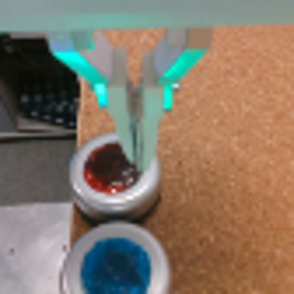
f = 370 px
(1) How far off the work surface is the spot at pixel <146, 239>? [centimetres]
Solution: ~3.8 centimeters.
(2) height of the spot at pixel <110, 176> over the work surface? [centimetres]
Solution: ~4.1 centimeters.
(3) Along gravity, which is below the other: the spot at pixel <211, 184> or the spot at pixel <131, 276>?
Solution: The spot at pixel <211, 184>.
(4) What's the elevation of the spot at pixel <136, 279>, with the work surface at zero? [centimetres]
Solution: ~4.3 centimeters.
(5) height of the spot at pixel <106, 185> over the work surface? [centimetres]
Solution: ~4.0 centimeters.
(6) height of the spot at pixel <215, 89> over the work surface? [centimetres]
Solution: ~0.0 centimeters.
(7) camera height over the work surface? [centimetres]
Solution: ~26.7 centimeters.
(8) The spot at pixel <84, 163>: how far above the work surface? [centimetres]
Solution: ~3.8 centimeters.
